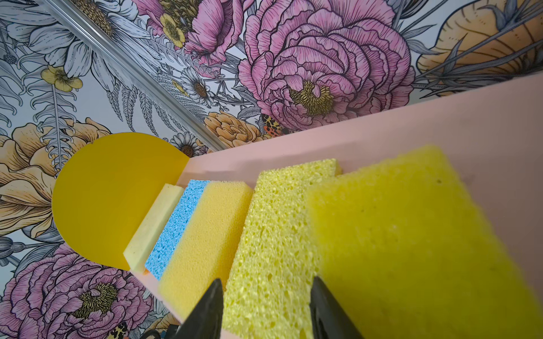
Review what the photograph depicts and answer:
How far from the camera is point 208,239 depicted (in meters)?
0.170

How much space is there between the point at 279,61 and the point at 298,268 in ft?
1.224

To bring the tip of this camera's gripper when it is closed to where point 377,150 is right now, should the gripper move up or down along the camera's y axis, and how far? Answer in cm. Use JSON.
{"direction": "up", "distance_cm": 7.1}

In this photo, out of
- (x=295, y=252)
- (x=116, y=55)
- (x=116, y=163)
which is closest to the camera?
(x=295, y=252)

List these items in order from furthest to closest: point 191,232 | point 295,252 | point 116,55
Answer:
1. point 116,55
2. point 191,232
3. point 295,252

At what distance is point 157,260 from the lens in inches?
9.05

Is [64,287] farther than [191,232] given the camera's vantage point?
Yes

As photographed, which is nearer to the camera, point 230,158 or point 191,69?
point 230,158

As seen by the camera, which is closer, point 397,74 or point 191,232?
point 191,232

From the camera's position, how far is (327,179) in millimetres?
134

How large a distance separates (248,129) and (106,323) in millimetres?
719

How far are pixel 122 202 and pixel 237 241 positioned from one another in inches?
9.09

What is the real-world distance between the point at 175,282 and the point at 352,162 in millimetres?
179

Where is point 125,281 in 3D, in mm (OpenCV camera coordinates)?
(-456, 307, 615)

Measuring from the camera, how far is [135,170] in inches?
11.89

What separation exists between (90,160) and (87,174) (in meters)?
0.018

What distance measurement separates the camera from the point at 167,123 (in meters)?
0.672

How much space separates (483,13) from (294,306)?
0.348m

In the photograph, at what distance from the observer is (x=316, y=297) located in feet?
0.261

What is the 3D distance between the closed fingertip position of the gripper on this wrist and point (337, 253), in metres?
0.041

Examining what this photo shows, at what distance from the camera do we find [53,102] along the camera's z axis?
481 millimetres

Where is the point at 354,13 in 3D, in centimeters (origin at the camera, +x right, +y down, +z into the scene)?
(12.2, -21.5, 26.3)

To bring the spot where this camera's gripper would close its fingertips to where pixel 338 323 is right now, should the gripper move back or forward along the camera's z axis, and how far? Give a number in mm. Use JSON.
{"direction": "back", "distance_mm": 31}

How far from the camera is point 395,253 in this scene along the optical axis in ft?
0.278

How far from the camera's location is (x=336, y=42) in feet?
0.996

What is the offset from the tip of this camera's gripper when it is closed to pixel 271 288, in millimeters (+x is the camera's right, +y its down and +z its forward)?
(4, 15, 28)

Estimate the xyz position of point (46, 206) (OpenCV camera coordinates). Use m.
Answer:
(-0.561, 0.063, 0.484)
